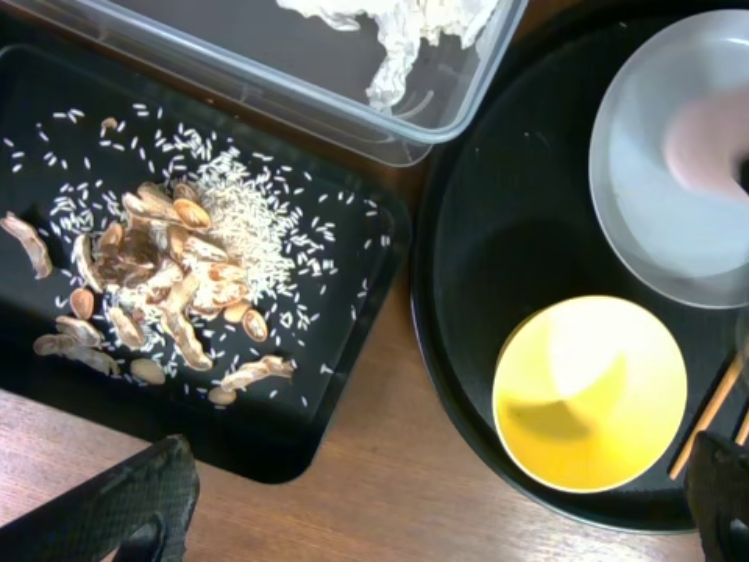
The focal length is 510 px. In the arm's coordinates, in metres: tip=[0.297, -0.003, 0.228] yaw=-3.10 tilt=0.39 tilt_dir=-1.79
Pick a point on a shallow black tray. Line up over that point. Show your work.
Shallow black tray: pixel (41, 77)
Going straight down, the gripper lands at: (408, 306)
Error right in the image ≈ -0.212 m
Error up in the image ≈ 0.134 m
Image right, in the arm's axes = (cos(yaw), sin(yaw)) = (cos(-3.10), sin(-3.10)) = (-0.999, -0.042)
Image up, in the arm's axes = (-sin(yaw), cos(yaw)) = (0.042, -0.999)
Move = error right · image right + error up · image up = -0.212 · (-0.999, -0.042) + 0.134 · (0.042, -0.999) = (0.217, -0.125) m
New position = tip + move = (0.297, -0.003) + (0.217, -0.125) = (0.514, -0.128) m
Distance to move = √(0.217² + (-0.125)²) = 0.250 m
Lined up already (within 0.02 m)? 0.250 ≥ 0.02, so no
